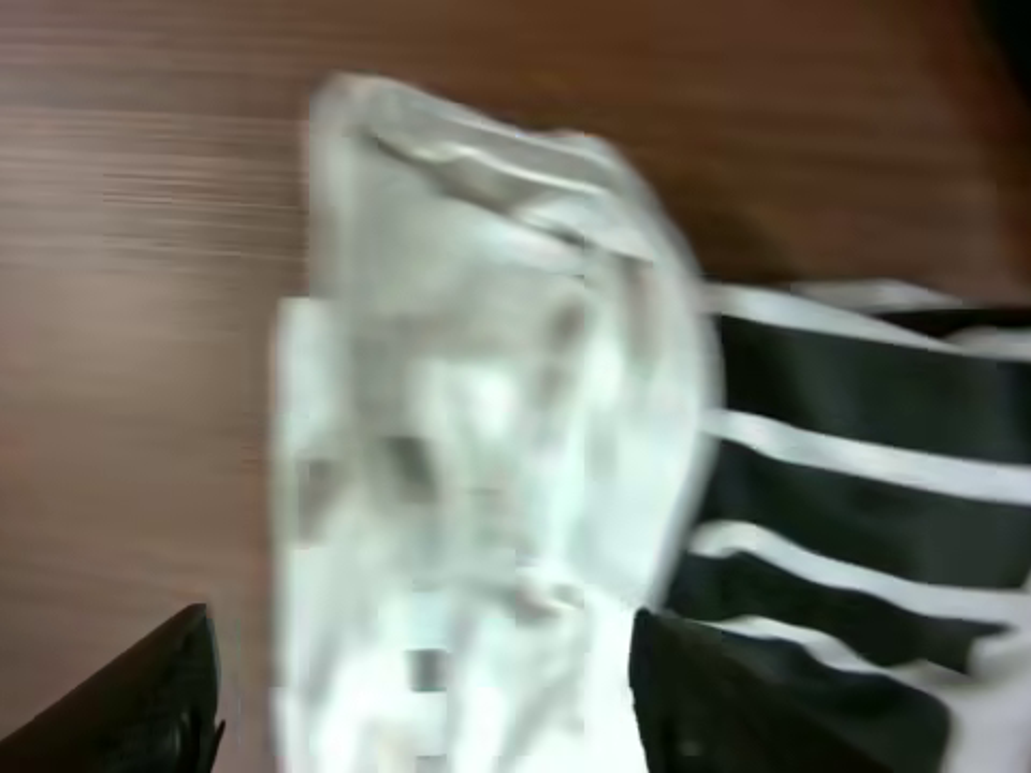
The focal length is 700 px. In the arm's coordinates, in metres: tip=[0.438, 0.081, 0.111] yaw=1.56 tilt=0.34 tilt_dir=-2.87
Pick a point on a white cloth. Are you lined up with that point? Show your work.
White cloth: at (490, 430)
Spot straight below the gripper: (478, 466)
Offset right in the image: about 0.003 m
Offset up in the image: about 0.011 m
Image right, in the arm's axes = (cos(yaw), sin(yaw)) = (cos(1.56), sin(1.56)) = (0.011, 1.000)
Image up, in the arm's axes = (-sin(yaw), cos(yaw)) = (-1.000, 0.011)
Move = offset right * image right + offset up * image up = 0.003 * (0.011, 1.000) + 0.011 * (-1.000, 0.011) = (-0.011, 0.003) m
New position = tip + move = (0.438, 0.081) + (-0.011, 0.003) = (0.427, 0.084) m
Distance to move = sqrt((-0.011)^2 + 0.003^2) = 0.011 m
Lined up (within 0.02 m)? 0.011 < 0.02, so yes
